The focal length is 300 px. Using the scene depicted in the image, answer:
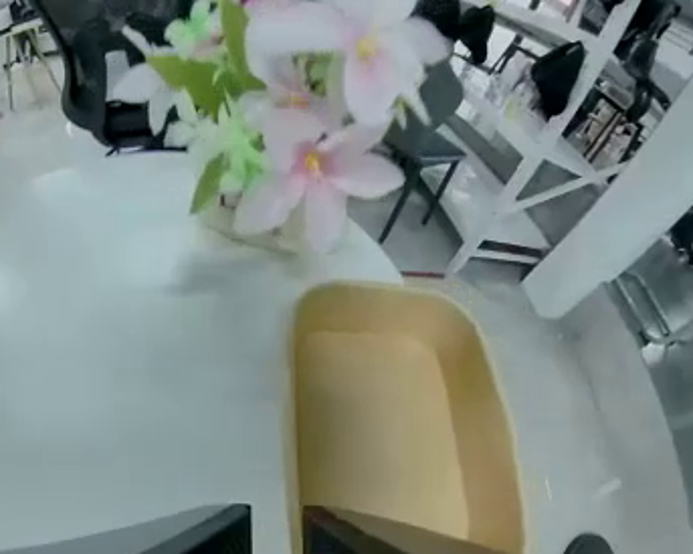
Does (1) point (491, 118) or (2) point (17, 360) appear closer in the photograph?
(2) point (17, 360)

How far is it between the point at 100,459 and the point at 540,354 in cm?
169.6

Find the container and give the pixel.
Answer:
(409, 425)

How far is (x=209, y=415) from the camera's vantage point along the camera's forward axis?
8.59 inches

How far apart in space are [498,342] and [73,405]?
150.6 cm

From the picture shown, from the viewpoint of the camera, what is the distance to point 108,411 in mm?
190

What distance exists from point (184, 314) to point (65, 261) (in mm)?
175

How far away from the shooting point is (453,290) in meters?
1.476

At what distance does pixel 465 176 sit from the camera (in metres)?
1.832

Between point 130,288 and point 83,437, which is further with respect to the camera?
point 130,288

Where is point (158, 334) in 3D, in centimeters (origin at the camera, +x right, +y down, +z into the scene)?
(-17.7, 4.8, 25.1)

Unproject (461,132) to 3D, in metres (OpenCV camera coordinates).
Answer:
(0.860, -1.079, 2.291)

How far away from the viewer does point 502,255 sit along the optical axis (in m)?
1.557

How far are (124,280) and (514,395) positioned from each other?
4.644ft

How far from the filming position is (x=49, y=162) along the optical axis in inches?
53.17

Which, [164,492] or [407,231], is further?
[407,231]

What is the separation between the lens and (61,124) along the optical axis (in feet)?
5.441

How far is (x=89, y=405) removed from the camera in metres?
0.187
